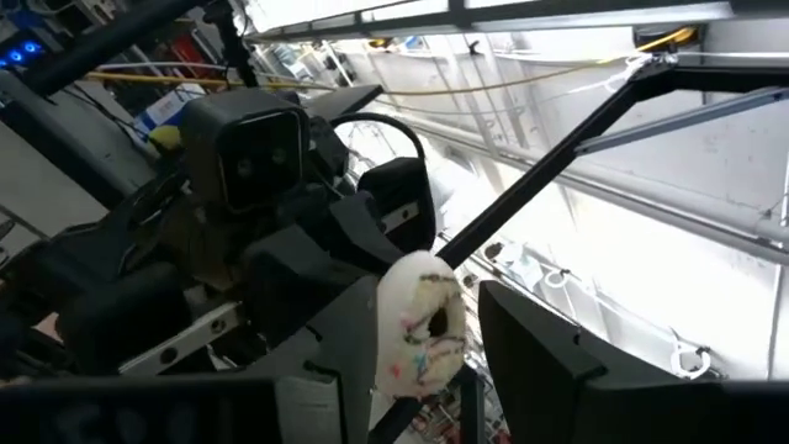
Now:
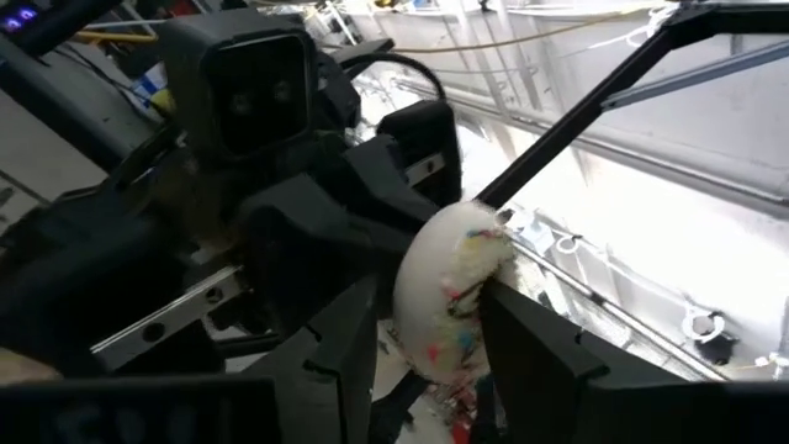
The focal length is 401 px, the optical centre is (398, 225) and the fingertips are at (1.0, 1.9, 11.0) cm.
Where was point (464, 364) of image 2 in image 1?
[419, 381]
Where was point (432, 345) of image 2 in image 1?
[394, 365]
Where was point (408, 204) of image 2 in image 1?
[381, 250]
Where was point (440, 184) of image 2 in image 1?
[410, 233]
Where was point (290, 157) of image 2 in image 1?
[279, 214]
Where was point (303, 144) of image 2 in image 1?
[294, 199]
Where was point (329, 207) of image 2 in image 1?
[315, 253]
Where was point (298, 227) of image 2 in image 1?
[289, 269]
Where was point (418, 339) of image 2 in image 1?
[383, 360]
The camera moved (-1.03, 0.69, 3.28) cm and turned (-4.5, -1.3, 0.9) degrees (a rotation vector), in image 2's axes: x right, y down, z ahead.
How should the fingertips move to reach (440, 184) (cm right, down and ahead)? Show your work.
Same point in image 1: (410, 233)
Lens distortion: small
Without the rotation = (410, 233) rotated by (4.5, 1.3, -0.9) degrees = (419, 201)
Shift in x = 419 - 440 = -21 px
Pixels from centre = 419 - 398 = 21 px
Depth = (focal length × move right - pixels from centre × move ahead) / shift = (401 × (-1.03) - 21 × 3.28) / (-21) = (-413.03 - 68.88) / (-21) = -481.91 / (-21) = 22.9 cm
Right of the camera = (x - centre x) × depth / focal length = (440 - 398) × 22.9 / 401 = 2.4 cm
Down from the camera = (y - centre y) × depth / focal length = (184 - 225) × 22.9 / 401 = -2.3 cm
From the fingertips = (right, down, depth) - fingertips = (2.4, -2.3, 22.9) - (1.0, 1.9, 11.0) = (1.4, -4.2, 11.9) cm
Between the fingers? no
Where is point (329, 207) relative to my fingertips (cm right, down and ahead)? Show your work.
Same point in image 1: (315, 253)
Lens distortion: small, but the parallax is too slight for a reliable depth
Depth ≈ 13.8 cm
Right of the camera = (x - centre x) × depth / focal length = (329 - 398) × 13.8 / 401 = -2.4 cm
Down from the camera = (y - centre y) × depth / focal length = (207 - 225) × 13.8 / 401 = -0.6 cm
From the fingertips = (right, down, depth) - fingertips = (-2.4, -0.6, 13.8) - (1.0, 1.9, 11.0) = (-3.4, -2.5, 2.8) cm
Between the fingers? no
